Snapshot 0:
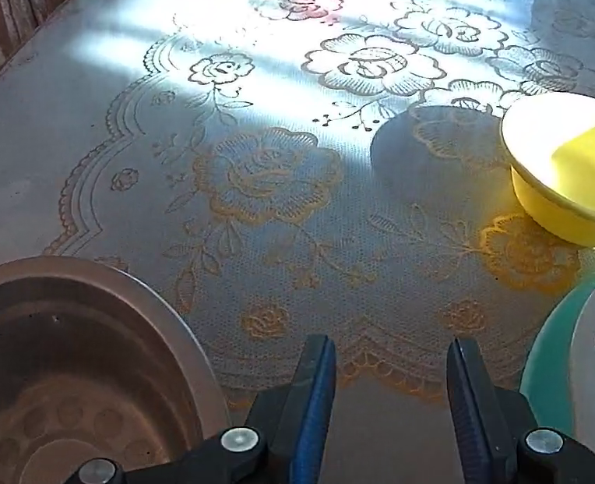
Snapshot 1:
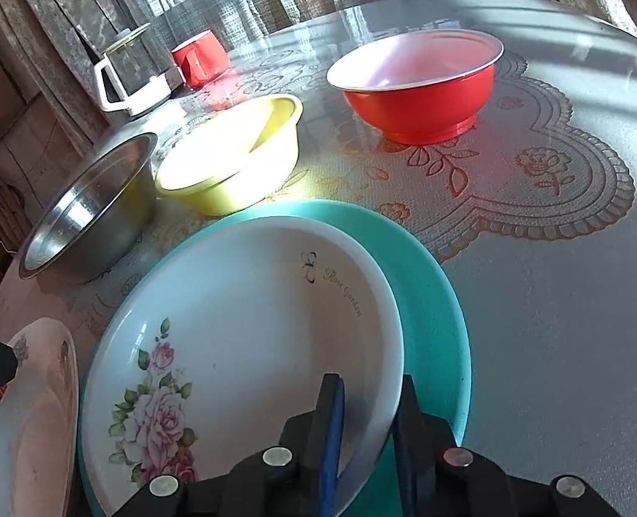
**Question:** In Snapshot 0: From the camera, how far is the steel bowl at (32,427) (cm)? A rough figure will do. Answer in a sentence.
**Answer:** I'd estimate 19 cm.

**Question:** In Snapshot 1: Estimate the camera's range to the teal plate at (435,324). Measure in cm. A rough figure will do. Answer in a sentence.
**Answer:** That's 13 cm.

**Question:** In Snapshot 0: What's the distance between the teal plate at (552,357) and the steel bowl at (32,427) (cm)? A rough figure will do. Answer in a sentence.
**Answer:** That's roughly 24 cm.

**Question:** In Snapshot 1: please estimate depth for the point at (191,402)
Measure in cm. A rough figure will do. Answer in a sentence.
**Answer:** It's 16 cm away.

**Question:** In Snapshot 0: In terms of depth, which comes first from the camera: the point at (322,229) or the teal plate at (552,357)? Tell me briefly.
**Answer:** Going with the teal plate at (552,357).

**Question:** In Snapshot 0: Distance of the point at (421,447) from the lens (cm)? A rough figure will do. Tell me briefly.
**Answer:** 18 cm or so.

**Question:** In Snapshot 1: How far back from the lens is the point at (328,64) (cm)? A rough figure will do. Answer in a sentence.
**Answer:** It's about 42 cm away.

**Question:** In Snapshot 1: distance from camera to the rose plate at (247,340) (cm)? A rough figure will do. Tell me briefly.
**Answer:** Approximately 16 cm.

